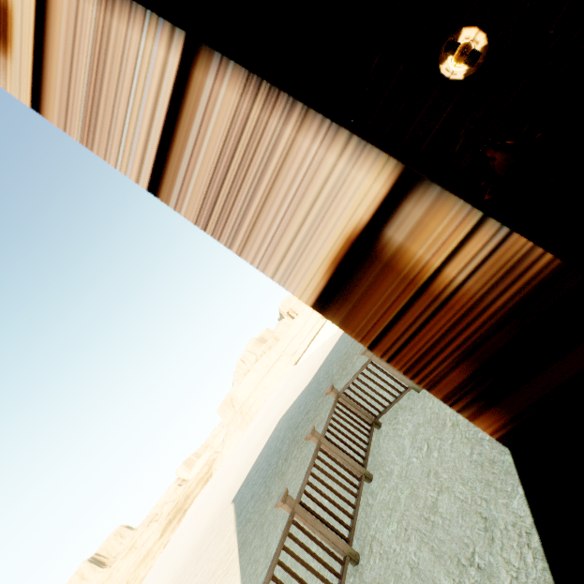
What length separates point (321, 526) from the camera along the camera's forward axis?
10.8 feet

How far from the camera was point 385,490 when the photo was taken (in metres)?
3.60

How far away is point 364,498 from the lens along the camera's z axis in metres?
3.94

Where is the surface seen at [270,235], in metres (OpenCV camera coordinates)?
(-0.03, -0.07, 0.39)

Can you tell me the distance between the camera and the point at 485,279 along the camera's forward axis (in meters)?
0.31

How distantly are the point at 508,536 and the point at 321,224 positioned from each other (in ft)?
8.87

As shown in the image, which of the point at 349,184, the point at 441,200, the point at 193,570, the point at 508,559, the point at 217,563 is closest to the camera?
the point at 441,200

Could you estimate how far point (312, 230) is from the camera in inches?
14.4

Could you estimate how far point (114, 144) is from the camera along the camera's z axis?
43cm

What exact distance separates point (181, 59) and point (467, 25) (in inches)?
157

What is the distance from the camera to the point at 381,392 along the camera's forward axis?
5993 millimetres

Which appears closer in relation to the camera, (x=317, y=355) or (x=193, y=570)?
(x=193, y=570)

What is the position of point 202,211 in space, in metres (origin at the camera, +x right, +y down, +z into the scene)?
(-0.12, -0.11, 0.41)

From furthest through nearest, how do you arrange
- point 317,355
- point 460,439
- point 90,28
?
point 317,355 > point 460,439 > point 90,28

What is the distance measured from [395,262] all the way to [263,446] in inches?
871

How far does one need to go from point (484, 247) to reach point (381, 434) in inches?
202

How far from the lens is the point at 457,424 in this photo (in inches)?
125

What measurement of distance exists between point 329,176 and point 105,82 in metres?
0.34

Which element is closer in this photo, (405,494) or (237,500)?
(405,494)

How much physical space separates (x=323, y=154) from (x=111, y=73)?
1.03 feet

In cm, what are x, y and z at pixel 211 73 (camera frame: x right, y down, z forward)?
(-9, -26, 35)

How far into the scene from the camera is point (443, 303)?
1.10 feet

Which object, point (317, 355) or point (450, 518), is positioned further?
point (317, 355)
